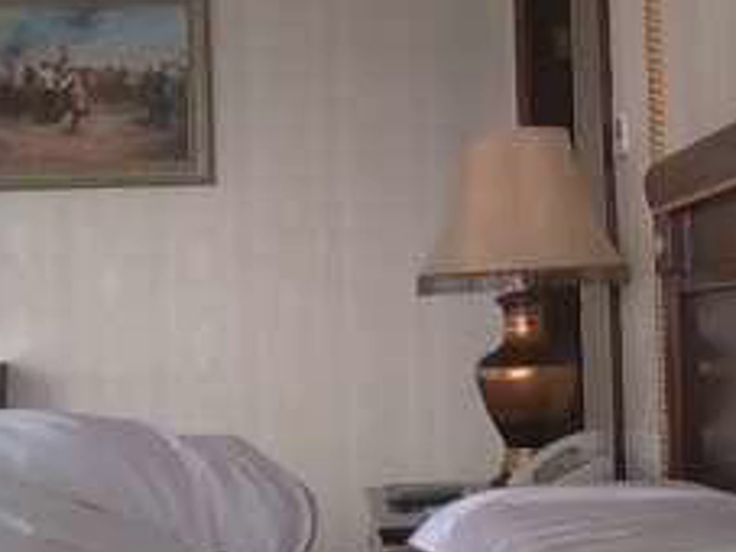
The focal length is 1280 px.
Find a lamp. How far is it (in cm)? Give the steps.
Position in the image: (526, 228)
Edge pixels: (466, 150), (575, 400)
Size in the image = √((575 - 466)² + (400 - 150)²) = 273 px
True size ≈ 55.1 cm
Depth = focal length · true size / size in the image = 1280 · 55.1 / 273 = 258.3 cm
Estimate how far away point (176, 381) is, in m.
3.76
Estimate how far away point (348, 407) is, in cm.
381.4
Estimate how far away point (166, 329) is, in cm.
376.2
